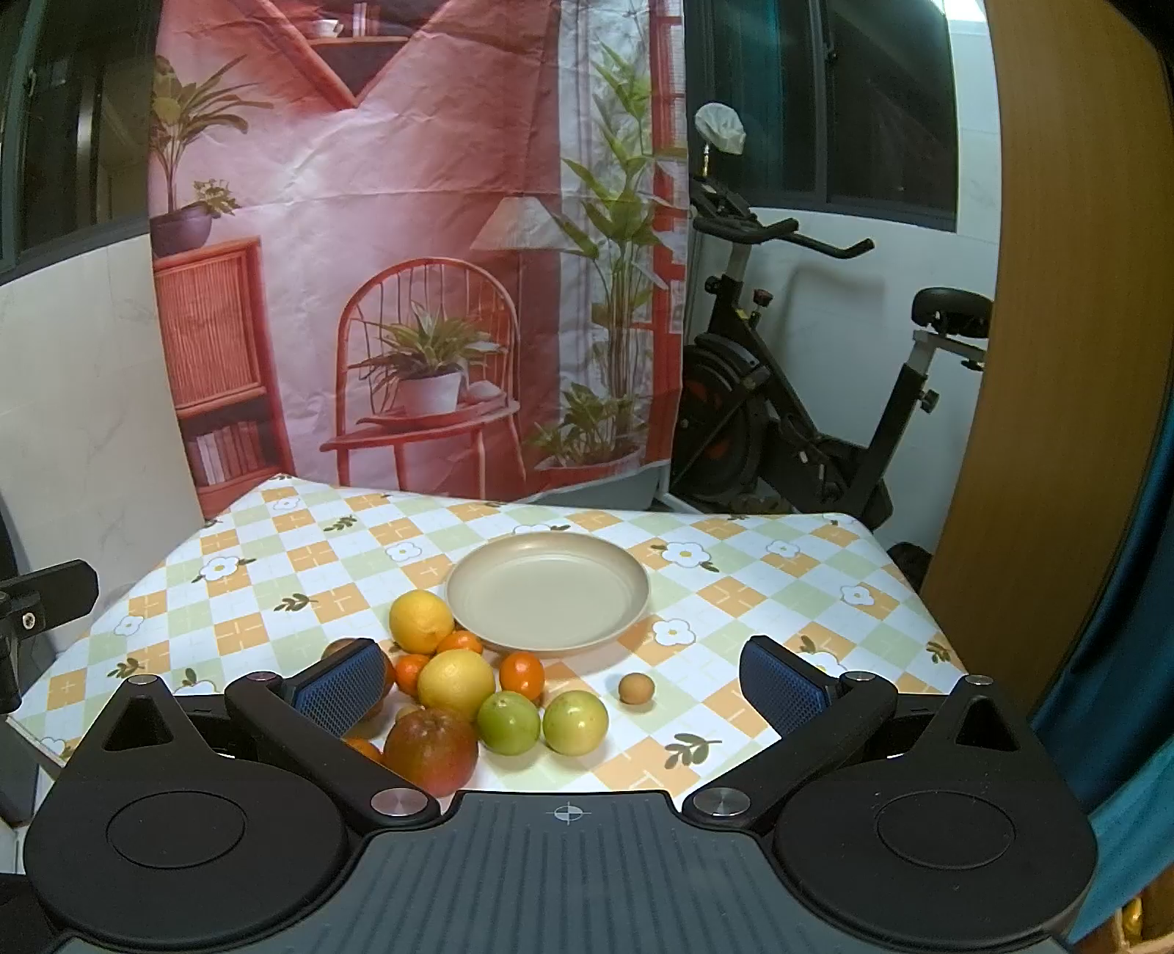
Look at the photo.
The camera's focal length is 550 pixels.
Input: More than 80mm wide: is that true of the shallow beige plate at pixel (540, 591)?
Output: Yep.
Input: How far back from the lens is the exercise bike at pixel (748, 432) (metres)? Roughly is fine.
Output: Roughly 1.45m from the viewpoint.
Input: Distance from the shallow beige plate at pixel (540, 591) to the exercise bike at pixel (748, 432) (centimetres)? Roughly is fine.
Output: My estimate is 108cm.
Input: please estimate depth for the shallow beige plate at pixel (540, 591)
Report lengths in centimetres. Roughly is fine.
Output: 55cm.
